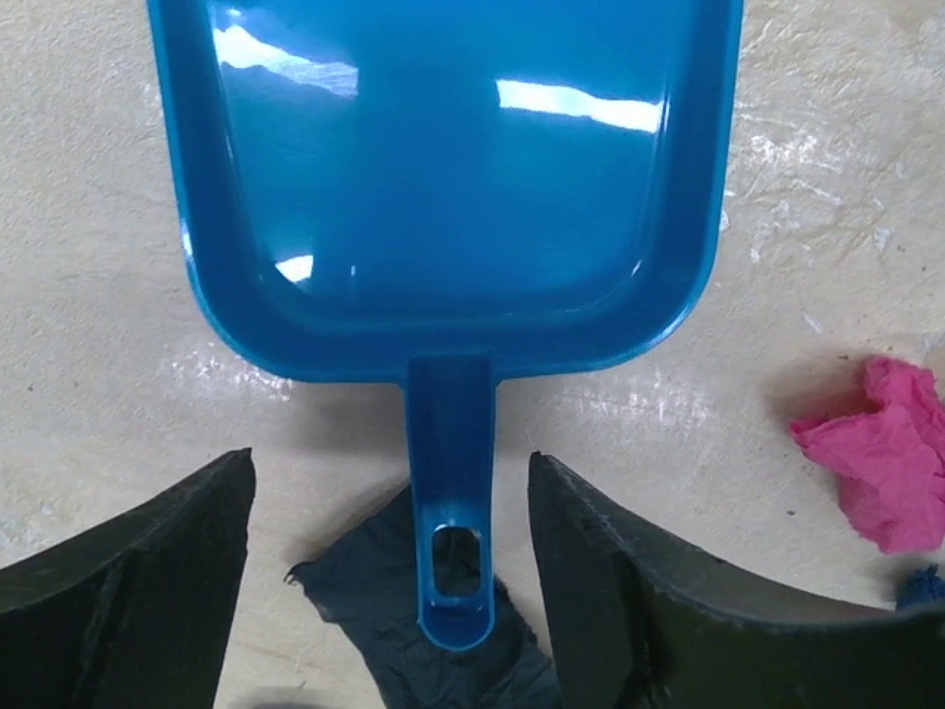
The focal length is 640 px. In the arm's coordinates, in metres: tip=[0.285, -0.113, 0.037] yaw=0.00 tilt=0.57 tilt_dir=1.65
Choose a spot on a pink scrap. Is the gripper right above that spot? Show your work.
Pink scrap: pixel (917, 458)
Where the gripper would land: (400, 422)
Error right in the picture ≈ 0.124 m
Error up in the picture ≈ 0.001 m
Picture right, in the arm's axes = (cos(yaw), sin(yaw)) = (cos(0.00), sin(0.00)) = (1.000, 0.000)
Picture up, in the arm's axes = (-sin(yaw), cos(yaw)) = (0.000, 1.000)
Move = error right * picture right + error up * picture up = 0.124 * (1.000, 0.000) + 0.001 * (0.000, 1.000) = (0.124, 0.001) m
Goal = tip + move = (0.285, -0.113) + (0.124, 0.001) = (0.409, -0.112) m
Distance to move = sqrt(0.124^2 + 0.001^2) = 0.124 m
Lined up (within 0.02 m)? 0.124 >= 0.02, so no
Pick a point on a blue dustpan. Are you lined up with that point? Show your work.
Blue dustpan: pixel (448, 158)
Where the gripper would land: (400, 422)
Error right in the picture ≈ 0.011 m
Error up in the picture ≈ 0.068 m
Picture right, in the arm's axes = (cos(yaw), sin(yaw)) = (cos(0.00), sin(0.00)) = (1.000, 0.000)
Picture up, in the arm's axes = (-sin(yaw), cos(yaw)) = (0.000, 1.000)
Move = error right * picture right + error up * picture up = 0.011 * (1.000, 0.000) + 0.068 * (0.000, 1.000) = (0.011, 0.068) m
Goal = tip + move = (0.285, -0.113) + (0.011, 0.068) = (0.296, -0.045) m
Distance to move = sqrt(0.011^2 + 0.068^2) = 0.069 m
Lined up (within 0.02 m)? 0.069 >= 0.02, so no
